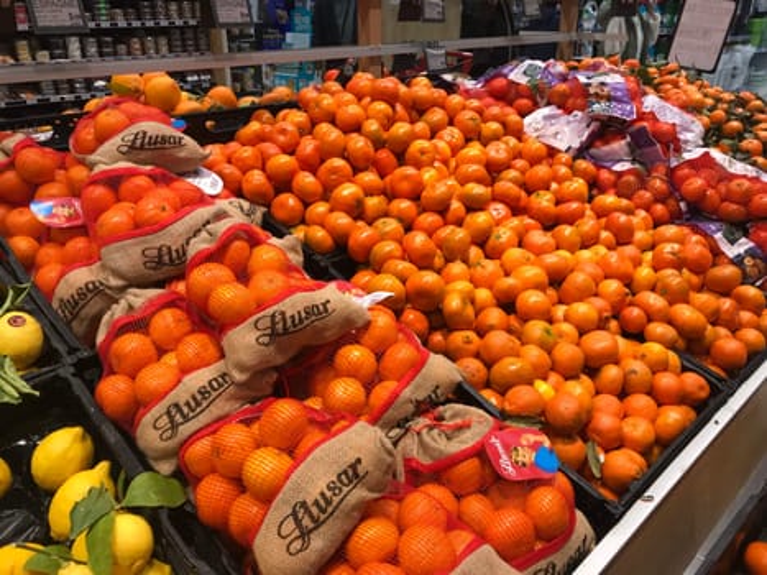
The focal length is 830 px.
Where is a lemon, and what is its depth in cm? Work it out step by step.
Position in the image: (76, 495)
Edges: (50, 526), (107, 460)
Size in the image = sqrt((107 - 50)**2 + (526 - 460)**2) = 87 px
Real size ~ 10.0 cm
Distance from the camera = focal length * real size / size in the image = 830 * 10.0 / 87 = 95.4 cm
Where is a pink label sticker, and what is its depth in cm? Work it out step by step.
Position in the image: (521, 454)
Edges: (485, 442), (557, 465)
Size in the image = sqrt((557 - 485)**2 + (465 - 442)**2) = 76 px
Real size ~ 9.0 cm
Distance from the camera = focal length * real size / size in the image = 830 * 9.0 / 76 = 98.3 cm
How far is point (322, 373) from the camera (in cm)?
105.2
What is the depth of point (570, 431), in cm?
114.8
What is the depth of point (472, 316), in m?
1.276
